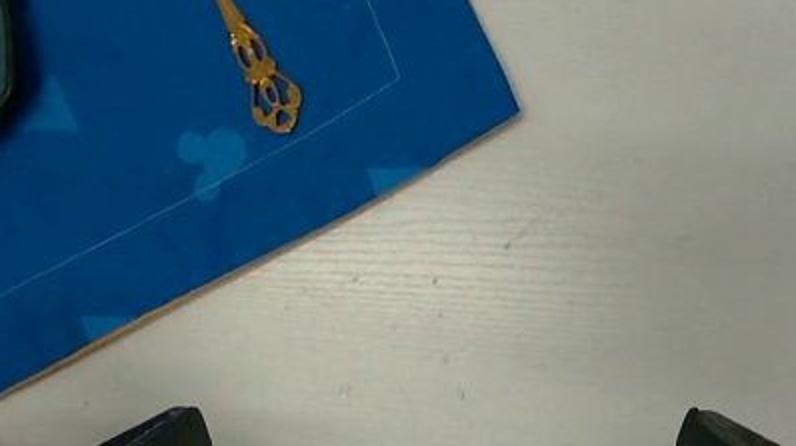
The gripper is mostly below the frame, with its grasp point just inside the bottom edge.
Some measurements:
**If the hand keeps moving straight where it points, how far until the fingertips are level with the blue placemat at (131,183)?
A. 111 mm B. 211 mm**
B.

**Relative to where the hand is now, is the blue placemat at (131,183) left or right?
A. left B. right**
A.

